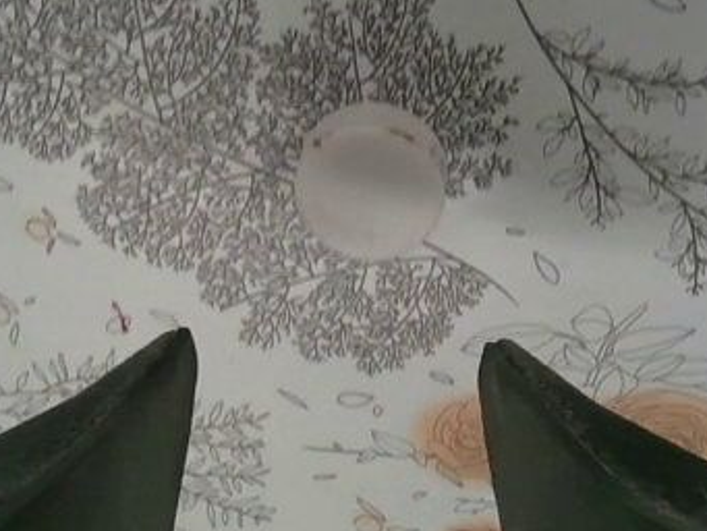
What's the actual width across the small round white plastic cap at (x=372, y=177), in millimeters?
Approx. 31 millimeters
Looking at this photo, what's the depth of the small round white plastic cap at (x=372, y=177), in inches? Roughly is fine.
Approx. 7 inches
